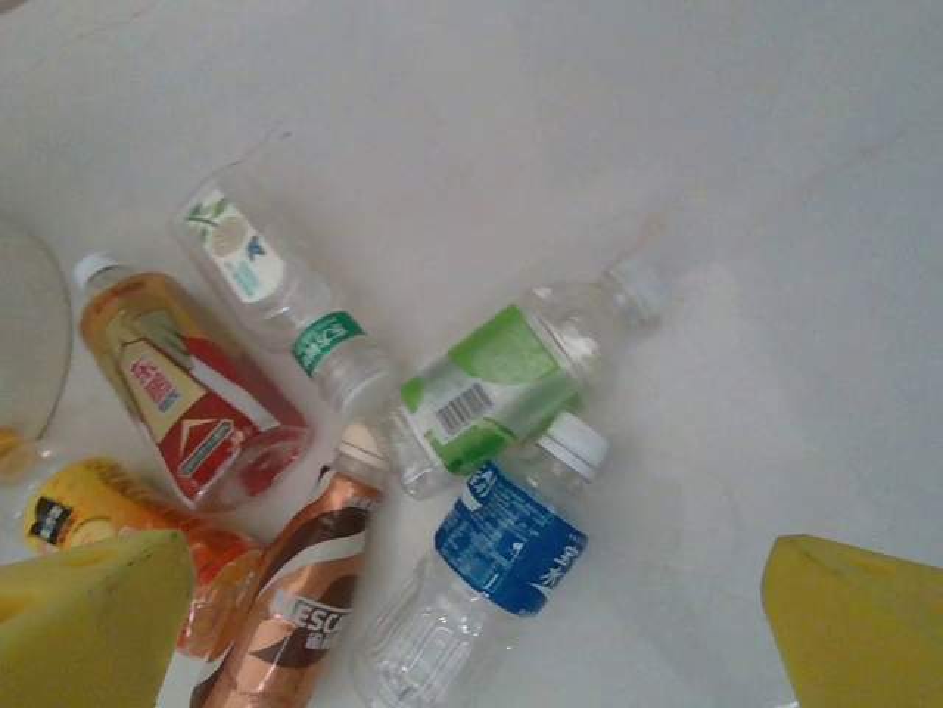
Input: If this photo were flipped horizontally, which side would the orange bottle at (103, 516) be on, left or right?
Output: right
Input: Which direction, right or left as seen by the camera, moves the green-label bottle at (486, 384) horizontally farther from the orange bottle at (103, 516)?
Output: right
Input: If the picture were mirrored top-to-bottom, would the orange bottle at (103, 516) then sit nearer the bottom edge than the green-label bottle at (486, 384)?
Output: no
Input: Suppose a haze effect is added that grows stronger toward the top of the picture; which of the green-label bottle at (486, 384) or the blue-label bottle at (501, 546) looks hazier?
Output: the green-label bottle
